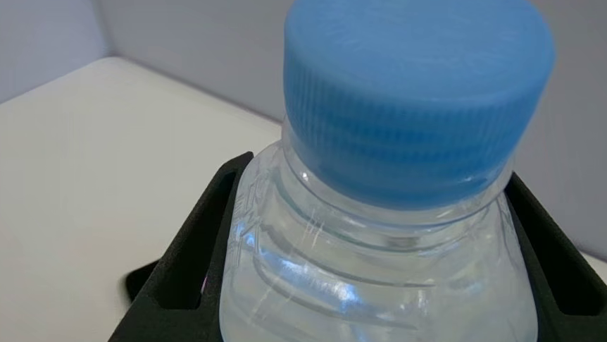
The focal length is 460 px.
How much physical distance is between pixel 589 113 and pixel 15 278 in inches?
20.35

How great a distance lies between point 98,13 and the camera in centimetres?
69.8

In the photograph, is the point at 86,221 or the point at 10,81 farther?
the point at 10,81

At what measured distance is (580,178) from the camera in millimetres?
379

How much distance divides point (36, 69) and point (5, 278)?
364mm

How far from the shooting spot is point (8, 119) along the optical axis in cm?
64.1

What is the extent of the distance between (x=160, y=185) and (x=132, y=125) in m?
0.144

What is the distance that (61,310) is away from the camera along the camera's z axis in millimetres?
394

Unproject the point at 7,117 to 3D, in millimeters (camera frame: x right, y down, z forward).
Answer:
(-410, -74, 644)

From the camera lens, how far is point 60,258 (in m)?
0.443

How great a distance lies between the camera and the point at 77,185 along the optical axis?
0.529m

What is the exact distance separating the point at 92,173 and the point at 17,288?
0.552 ft

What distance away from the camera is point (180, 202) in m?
0.501

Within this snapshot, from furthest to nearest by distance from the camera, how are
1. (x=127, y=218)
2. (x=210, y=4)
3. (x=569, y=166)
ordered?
(x=210, y=4) → (x=127, y=218) → (x=569, y=166)

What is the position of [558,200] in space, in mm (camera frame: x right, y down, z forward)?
(231, 27, 401)

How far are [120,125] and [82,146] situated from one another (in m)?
0.058

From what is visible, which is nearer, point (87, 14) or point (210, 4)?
point (210, 4)

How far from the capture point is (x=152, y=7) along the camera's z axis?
62.6cm

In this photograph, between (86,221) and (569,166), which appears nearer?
(569,166)

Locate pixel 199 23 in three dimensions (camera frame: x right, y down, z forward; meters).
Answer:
(-0.131, -0.186, 0.587)

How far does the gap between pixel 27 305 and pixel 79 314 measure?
0.165 ft

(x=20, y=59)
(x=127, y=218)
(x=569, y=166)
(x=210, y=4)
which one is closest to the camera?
(x=569, y=166)

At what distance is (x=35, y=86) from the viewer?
685 millimetres
